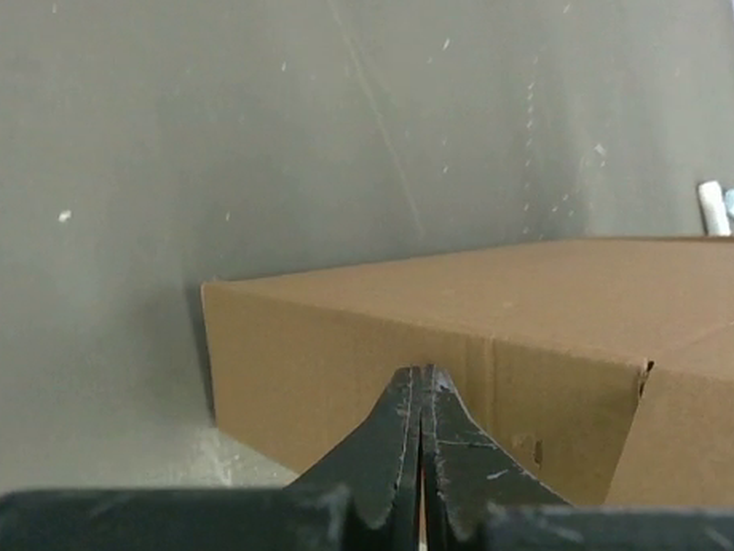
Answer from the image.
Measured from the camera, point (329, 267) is 0.303m away.
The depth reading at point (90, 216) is 0.242m.
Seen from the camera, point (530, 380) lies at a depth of 0.130m.
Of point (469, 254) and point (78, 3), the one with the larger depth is point (469, 254).
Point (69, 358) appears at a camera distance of 0.231m.
